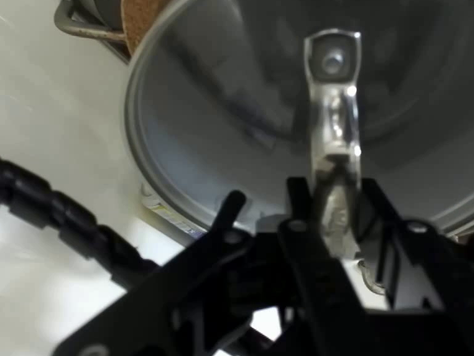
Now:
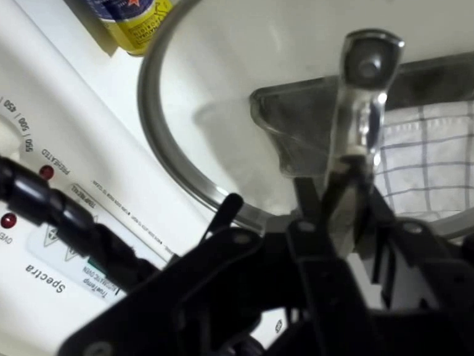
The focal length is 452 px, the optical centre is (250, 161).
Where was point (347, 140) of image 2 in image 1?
moved
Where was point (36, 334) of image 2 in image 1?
out of view
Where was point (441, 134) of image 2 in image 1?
out of view
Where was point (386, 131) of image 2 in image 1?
out of view
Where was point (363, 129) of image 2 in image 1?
moved
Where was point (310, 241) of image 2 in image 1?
on the gripper
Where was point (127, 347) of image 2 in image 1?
on the gripper
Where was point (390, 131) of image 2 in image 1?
out of view
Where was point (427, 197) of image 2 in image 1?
out of view
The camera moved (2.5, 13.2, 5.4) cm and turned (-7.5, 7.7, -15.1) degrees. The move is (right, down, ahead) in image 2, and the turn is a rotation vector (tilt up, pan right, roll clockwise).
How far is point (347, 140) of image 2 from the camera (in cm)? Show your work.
Match in image 1: it moved, so can't triangulate
Estimated depth ~ 14.4 cm
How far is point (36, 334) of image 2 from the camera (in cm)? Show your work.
Match in image 1: out of view, so can't triangulate
Estimated depth ~ 30.7 cm
